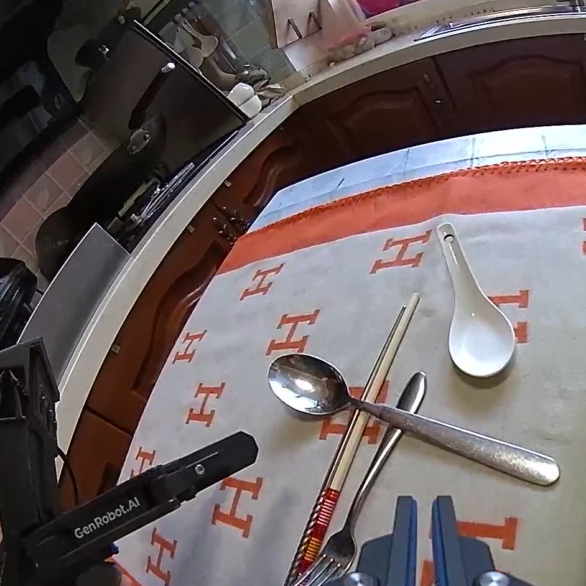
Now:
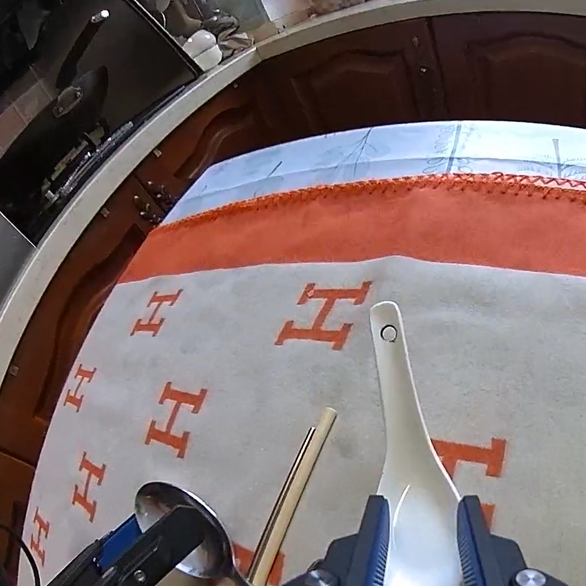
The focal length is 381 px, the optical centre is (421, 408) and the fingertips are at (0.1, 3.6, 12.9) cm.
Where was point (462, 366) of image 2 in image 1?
[496, 260]
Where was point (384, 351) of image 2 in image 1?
[448, 248]
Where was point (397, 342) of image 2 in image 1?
[455, 243]
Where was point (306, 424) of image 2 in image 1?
[399, 306]
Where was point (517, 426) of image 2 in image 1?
[535, 282]
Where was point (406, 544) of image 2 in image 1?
[473, 345]
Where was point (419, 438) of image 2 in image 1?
[476, 291]
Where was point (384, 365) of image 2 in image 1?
[449, 254]
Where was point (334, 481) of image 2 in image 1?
[422, 331]
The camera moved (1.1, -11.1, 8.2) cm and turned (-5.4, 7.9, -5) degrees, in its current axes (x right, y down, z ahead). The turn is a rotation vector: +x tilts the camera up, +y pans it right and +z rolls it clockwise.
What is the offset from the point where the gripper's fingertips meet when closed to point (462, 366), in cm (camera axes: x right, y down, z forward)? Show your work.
Match in image 1: (496, 260)
Lens distortion: too large to triangulate
Depth by eye ≈ 17.6 cm
Right of the camera = (x − centre x) × depth / focal length = (462 − 421) × 17.6 / 381 = 1.9 cm
Down from the camera = (y − centre y) × depth / focal length = (366 − 408) × 17.6 / 381 = -1.9 cm
From the fingertips = (right, down, depth) − fingertips = (1.9, -1.9, 17.6) − (0.1, 3.6, 12.9) = (1.8, -5.5, 4.7) cm
If I closed now, would that point be between the fingertips? no
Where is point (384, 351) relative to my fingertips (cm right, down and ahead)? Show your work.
Match in image 1: (448, 248)
Lens distortion: too large to triangulate
Depth by eye ≈ 15.5 cm
Right of the camera = (x − centre x) × depth / focal length = (384 − 421) × 15.5 / 381 = -1.5 cm
Down from the camera = (y − centre y) × depth / focal length = (351 − 408) × 15.5 / 381 = -2.3 cm
From the fingertips = (right, down, depth) − fingertips = (-1.5, -2.3, 15.5) − (0.1, 3.6, 12.9) = (-1.6, -5.9, 2.6) cm
If I closed now, would that point be between the fingertips? no
